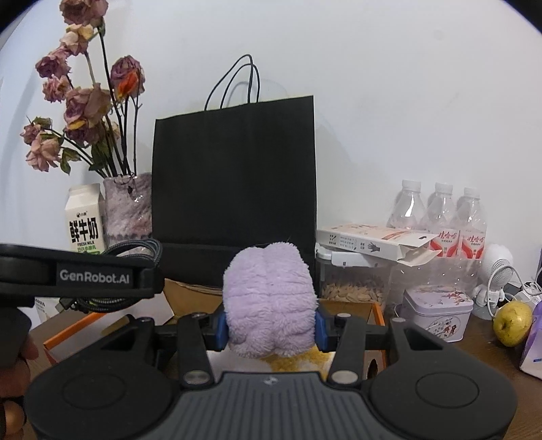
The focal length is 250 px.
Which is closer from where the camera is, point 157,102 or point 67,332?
point 67,332

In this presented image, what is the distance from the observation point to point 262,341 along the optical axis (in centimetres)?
10.8

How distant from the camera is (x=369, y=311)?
0.29 m

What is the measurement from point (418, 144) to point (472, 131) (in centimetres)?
12.9

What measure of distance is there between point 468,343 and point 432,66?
18.86 inches

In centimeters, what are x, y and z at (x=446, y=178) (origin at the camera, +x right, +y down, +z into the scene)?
(30.7, -11.7, 35.4)

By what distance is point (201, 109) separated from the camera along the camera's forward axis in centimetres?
41.9

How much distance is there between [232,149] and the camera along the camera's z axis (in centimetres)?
31.5

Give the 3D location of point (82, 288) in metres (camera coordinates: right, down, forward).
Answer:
(-0.079, 0.018, 0.082)

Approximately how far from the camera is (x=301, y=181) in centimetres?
29.7

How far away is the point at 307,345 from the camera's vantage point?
112 millimetres

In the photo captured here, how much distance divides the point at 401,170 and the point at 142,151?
0.52 metres

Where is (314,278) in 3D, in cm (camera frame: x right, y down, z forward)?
(5.6, 4.5, 32.8)

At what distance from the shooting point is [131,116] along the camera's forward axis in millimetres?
444

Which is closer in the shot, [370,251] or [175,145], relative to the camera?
[370,251]

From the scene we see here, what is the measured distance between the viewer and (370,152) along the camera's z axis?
1.242 ft

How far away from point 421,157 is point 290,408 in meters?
0.44

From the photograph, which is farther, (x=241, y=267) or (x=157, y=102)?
(x=157, y=102)

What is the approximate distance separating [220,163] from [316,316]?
0.885ft

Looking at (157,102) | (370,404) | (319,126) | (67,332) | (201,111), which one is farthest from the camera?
(157,102)

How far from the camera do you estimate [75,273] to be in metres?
0.08

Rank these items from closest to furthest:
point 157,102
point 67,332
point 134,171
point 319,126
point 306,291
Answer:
point 306,291 → point 67,332 → point 134,171 → point 319,126 → point 157,102

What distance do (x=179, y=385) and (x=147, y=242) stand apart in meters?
0.17
